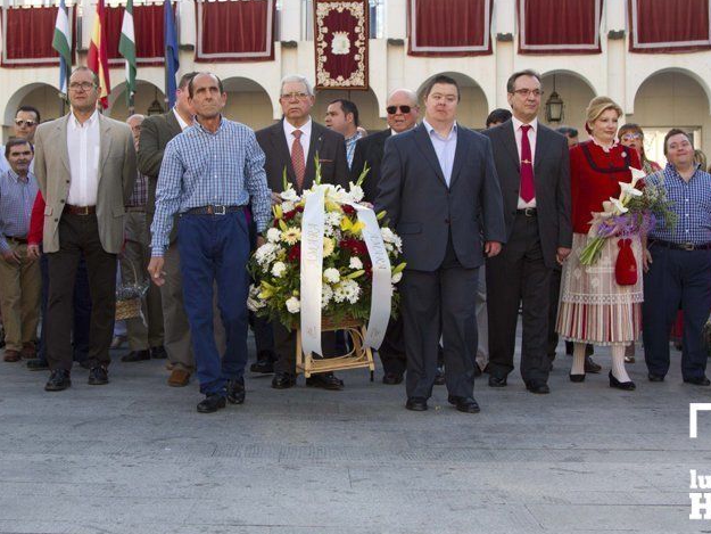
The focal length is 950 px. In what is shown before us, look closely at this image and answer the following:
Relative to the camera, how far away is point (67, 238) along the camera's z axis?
700 cm

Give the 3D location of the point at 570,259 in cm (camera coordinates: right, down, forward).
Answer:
(170, -6, 761)

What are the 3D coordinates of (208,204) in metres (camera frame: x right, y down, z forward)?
(-0.97, -0.41, 6.26)

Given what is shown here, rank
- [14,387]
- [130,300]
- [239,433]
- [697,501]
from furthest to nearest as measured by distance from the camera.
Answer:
[130,300] → [14,387] → [239,433] → [697,501]

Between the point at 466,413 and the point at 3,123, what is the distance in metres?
19.5

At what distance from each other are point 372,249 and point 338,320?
65 centimetres

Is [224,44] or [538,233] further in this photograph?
[224,44]

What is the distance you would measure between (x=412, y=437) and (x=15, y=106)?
20252mm

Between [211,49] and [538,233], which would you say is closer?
[538,233]

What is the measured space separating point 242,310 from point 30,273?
10.6 ft

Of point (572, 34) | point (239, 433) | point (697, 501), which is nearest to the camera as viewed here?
point (697, 501)

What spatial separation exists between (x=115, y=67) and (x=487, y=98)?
865 cm

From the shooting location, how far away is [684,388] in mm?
7344

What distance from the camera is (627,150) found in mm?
7560

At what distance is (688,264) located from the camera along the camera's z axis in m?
7.63

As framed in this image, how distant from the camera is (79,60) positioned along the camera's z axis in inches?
891

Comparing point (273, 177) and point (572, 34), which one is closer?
point (273, 177)

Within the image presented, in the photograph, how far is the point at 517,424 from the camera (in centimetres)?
585

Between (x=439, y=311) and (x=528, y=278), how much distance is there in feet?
3.46

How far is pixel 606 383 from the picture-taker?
25.0 ft

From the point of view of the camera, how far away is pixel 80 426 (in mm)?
5627

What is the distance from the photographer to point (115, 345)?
9.69 m

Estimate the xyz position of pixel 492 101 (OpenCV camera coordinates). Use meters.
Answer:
(3.04, -3.67, 21.31)
